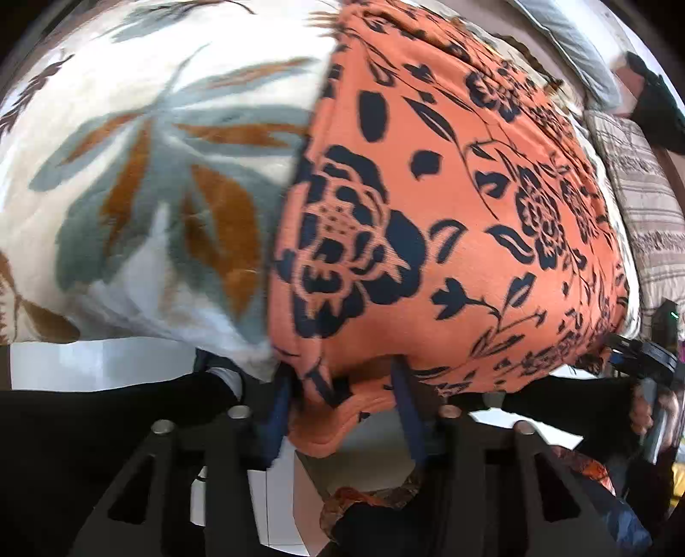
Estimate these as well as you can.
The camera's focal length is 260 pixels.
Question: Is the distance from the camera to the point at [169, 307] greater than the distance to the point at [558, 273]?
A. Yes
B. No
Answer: B. No

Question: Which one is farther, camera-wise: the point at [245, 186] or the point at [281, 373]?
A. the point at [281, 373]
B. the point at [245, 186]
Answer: A. the point at [281, 373]

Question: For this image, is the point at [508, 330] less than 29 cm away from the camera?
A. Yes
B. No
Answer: A. Yes

